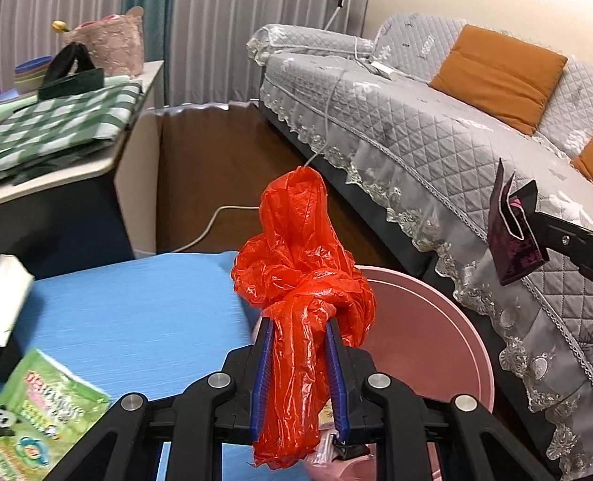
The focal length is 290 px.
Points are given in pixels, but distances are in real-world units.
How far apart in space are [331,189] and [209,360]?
0.863 metres

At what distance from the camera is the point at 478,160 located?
0.412 meters

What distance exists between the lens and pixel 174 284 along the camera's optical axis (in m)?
0.231

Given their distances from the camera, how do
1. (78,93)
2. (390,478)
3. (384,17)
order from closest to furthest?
(390,478) < (78,93) < (384,17)

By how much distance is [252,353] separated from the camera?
8.9 cm

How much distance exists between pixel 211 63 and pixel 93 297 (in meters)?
1.919

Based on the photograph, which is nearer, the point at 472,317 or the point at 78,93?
the point at 78,93

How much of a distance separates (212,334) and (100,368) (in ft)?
0.306

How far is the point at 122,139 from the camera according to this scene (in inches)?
9.03

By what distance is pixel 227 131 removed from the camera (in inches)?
55.12

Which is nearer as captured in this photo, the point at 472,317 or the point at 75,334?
the point at 75,334

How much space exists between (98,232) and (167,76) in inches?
72.59

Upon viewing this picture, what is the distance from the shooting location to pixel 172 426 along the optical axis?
0.194 ft

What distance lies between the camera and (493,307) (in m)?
0.425

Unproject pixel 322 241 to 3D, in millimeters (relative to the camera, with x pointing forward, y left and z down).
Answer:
(143, -13, 0)

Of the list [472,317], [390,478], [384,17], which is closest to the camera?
[390,478]

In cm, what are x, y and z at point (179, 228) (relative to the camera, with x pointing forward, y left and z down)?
(75.4, 32.4, -3.5)

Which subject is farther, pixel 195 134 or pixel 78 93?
pixel 195 134

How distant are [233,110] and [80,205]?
178.8 cm

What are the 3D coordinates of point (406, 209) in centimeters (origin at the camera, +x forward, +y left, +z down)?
(59.3, -23.9, -6.8)

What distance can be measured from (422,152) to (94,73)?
0.647 m

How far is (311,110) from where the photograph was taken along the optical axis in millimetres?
934

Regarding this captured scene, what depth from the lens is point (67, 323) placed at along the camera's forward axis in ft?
0.584
